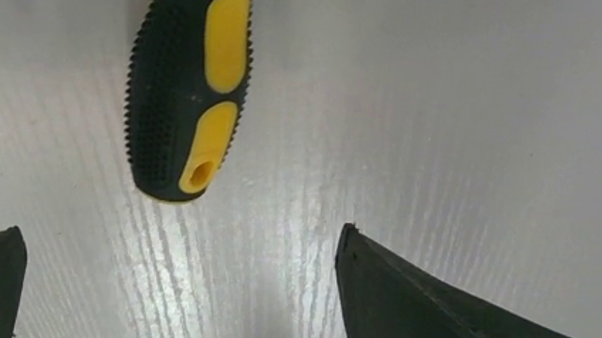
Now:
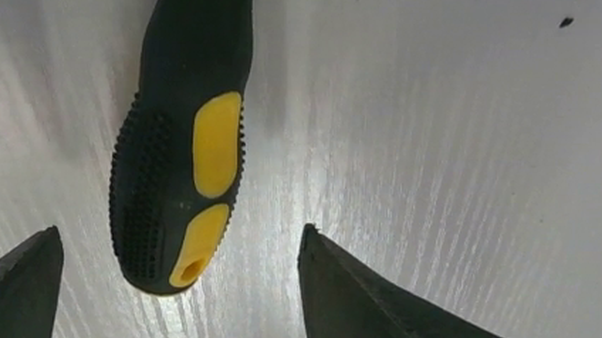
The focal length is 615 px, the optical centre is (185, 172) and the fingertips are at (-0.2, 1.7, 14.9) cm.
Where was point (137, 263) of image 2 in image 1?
[150, 164]
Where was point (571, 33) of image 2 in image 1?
out of view
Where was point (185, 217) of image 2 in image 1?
[196, 111]
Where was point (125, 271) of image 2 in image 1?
[138, 178]
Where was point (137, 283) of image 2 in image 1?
[149, 189]
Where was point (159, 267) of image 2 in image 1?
[170, 168]
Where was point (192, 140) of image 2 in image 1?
[204, 32]
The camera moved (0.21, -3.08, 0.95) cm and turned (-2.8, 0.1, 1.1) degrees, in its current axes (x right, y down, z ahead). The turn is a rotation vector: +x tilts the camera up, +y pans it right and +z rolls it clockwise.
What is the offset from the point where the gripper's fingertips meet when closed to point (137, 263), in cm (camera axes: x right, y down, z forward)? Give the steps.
Match in image 1: (150, 164)
Lens distortion: small
With the camera's turn undone = (150, 164) rotated by (2.8, -0.1, -1.1) degrees = (148, 135)
Disparity in y = 135 − 263 = -128 px
Pixels from centre = 135 − 172 = -37 px
Depth = (focal length × move down − pixels from centre × move ahead) ÷ disparity = (615 × (-3.08) − (-37) × 0.95) ÷ (-128) = (-1894.2 − (-35.15)) ÷ (-128) = -1859.05 ÷ (-128) = 14.5 cm
Right of the camera = (x − centre x) × depth ÷ focal length = (137 − 185) × 14.5 ÷ 615 = -1.1 cm
Down from the camera = (y − centre y) × depth ÷ focal length = (263 − 172) × 14.5 ÷ 615 = 2.1 cm
From the fingertips = (right, down, depth) − fingertips = (-1.1, 2.1, 14.5) − (-0.2, 1.7, 14.9) = (-0.9, 0.4, -0.4) cm
Between the fingers? yes
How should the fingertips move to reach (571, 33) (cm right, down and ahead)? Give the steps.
Match in image 1: out of view, so can't triangulate
Estimated depth ≈ 13.7 cm
Right of the camera = (x − centre x) × depth ÷ focal length = (571 − 185) × 13.7 ÷ 615 = 8.6 cm
Down from the camera = (y − centre y) × depth ÷ focal length = (33 − 172) × 13.7 ÷ 615 = -3.1 cm
From the fingertips = (right, down, depth) − fingertips = (8.6, -3.1, 13.7) − (-0.2, 1.7, 14.9) = (8.8, -4.8, -1.2) cm
Between the fingers? no
